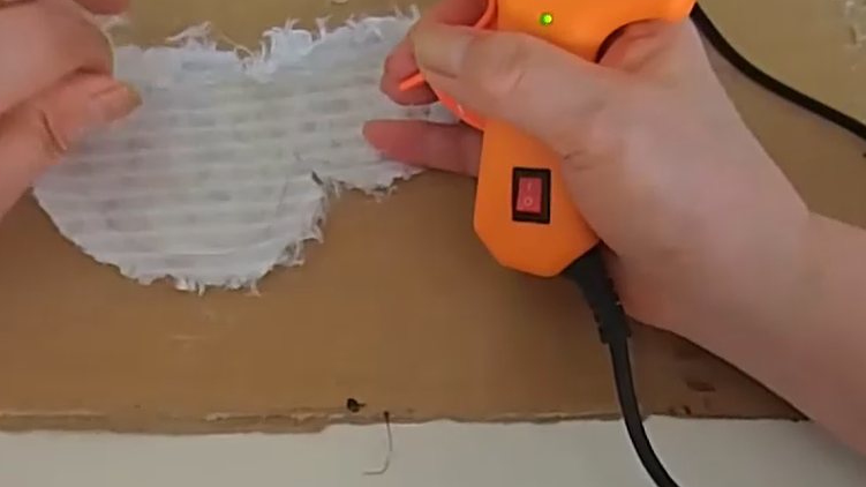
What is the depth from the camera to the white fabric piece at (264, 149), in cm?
25.7
